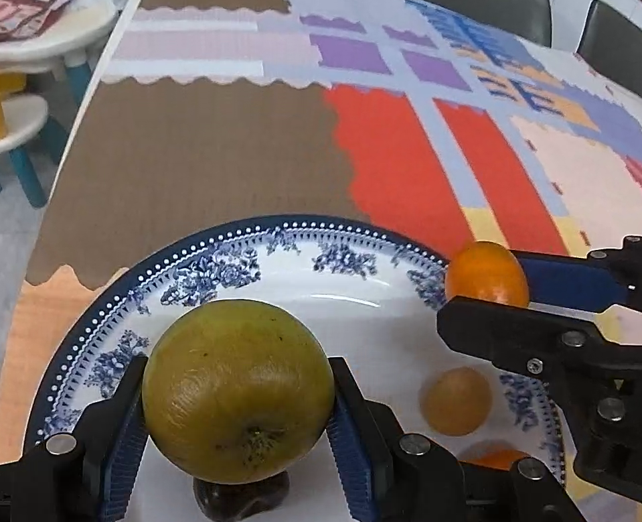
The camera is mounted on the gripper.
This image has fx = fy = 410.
Distance from pixel (587, 343) to pixel (306, 437)? (Unit: centimetres) -> Approx. 7.4 centimetres
Depth to the green apple at (239, 391), please. (Unit: centimetres) -> Approx. 7.9 centimetres
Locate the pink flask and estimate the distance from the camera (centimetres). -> Not in view
If I drew a straight line from pixel (367, 470) to pixel (162, 363), how long would it be? (Unit: centimetres) -> Approx. 4.9 centimetres
small yellowish fruit visible? -> Yes
Where in the image do you see a patchwork cloth, and how far from the camera (in centimetres)? -> (410, 142), 27.1 centimetres
